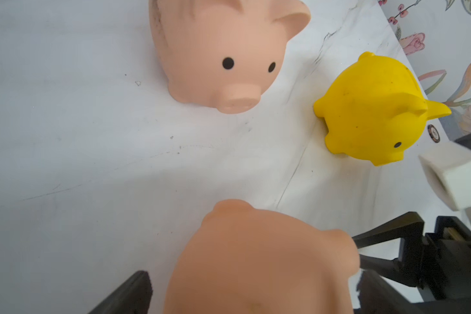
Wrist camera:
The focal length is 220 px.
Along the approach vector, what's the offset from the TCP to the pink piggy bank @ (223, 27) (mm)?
Still 88 mm.
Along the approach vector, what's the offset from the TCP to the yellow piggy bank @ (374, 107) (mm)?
Still 157 mm.
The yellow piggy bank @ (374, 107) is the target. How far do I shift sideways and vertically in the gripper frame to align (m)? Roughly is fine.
The gripper should go 0.12 m right and 0.03 m up.
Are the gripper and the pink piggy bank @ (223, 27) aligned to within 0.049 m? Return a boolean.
False
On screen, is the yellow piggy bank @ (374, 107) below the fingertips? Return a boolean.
False.
